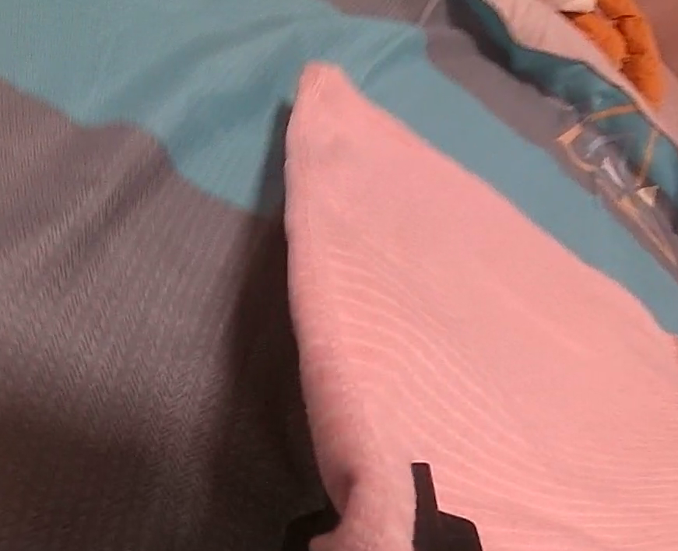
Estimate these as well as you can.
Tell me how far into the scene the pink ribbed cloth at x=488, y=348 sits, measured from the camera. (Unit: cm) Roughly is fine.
~19 centimeters

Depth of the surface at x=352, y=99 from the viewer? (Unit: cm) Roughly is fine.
~26 centimeters

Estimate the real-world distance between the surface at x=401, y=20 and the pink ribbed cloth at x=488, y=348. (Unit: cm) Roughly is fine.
~33 centimeters

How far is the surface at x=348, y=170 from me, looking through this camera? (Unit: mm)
~210 millimeters

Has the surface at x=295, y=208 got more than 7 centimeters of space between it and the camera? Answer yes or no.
Yes

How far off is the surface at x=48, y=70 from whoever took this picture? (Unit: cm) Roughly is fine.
~18 centimeters

